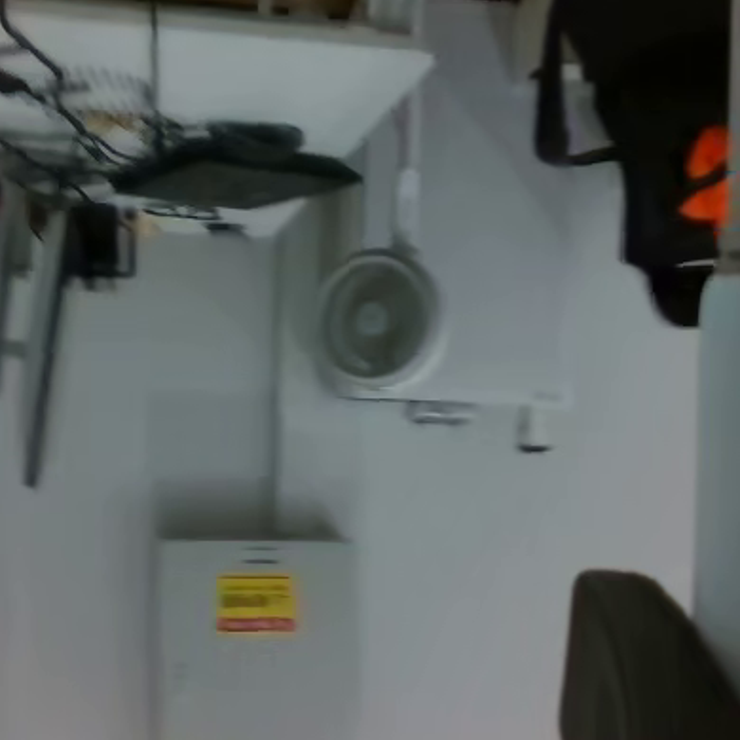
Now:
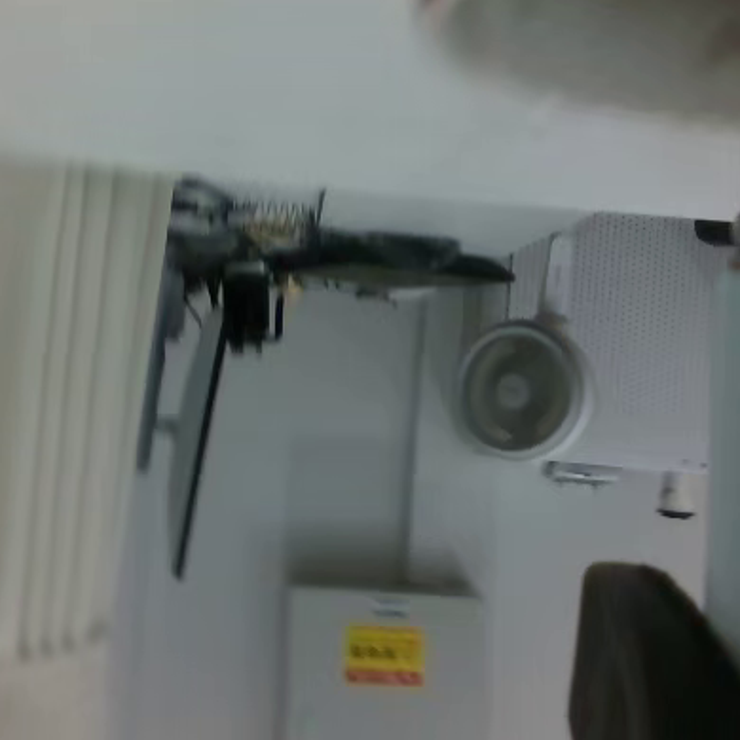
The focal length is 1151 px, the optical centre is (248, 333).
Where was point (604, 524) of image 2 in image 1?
[464, 461]
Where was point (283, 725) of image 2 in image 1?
[158, 684]
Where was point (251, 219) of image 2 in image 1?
[86, 102]
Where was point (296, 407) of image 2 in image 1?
[159, 360]
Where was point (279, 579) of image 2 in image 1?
[148, 536]
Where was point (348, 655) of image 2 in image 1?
[219, 605]
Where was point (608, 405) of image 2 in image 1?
[462, 338]
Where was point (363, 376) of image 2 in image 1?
[224, 326]
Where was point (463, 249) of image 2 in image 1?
[308, 144]
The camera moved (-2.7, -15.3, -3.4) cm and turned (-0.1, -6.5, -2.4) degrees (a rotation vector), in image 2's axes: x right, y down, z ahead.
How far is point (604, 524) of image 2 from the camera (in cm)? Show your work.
Match in image 1: (464, 461)
Lens distortion: small
Without the rotation = (464, 461) rotated by (0.1, 6.5, 2.4) degrees = (597, 475)
Parallax in y = 475 - 524 = -49 px
Pixels from centre = 475 - 333 = 142 px
Depth = (focal length * move down - pixels from centre * move ahead) / parallax = (1151 * (-15.3) - 142 * (-3.4)) / (-49) = (-17610.3 - (-482.8)) / (-49) = -17127.5 / (-49) = 349.5 cm
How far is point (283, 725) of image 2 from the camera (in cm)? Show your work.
Match in image 1: (158, 684)
Lens distortion: small
Without the rotation = (158, 684) rotated by (0.1, 6.5, 2.4) degrees = (274, 679)
Parallax in y = 679 - 725 = -46 px
Pixels from centre = 679 - 333 = 346 px
Depth = (focal length * move down - pixels from centre * move ahead) / parallax = (1151 * (-15.3) - 346 * (-3.4)) / (-46) = (-17610.3 - (-1176.4)) / (-46) = -16433.9 / (-46) = 357.3 cm
